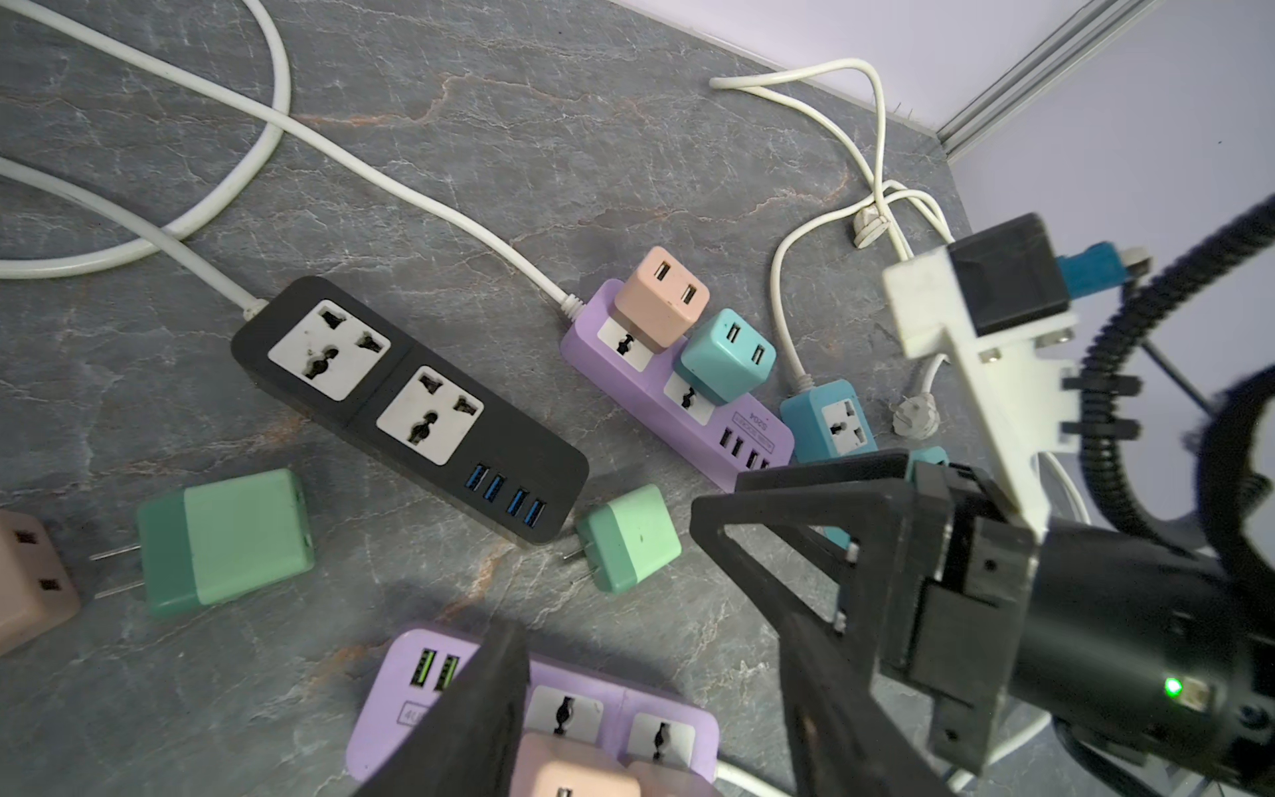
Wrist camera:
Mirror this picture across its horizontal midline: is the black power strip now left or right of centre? left
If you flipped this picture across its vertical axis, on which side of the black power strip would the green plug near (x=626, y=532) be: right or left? left
